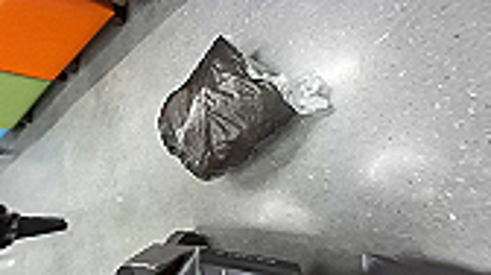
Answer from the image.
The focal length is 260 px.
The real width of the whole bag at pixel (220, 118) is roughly 27.7 cm.
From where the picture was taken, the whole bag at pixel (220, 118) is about 59.1 cm away.
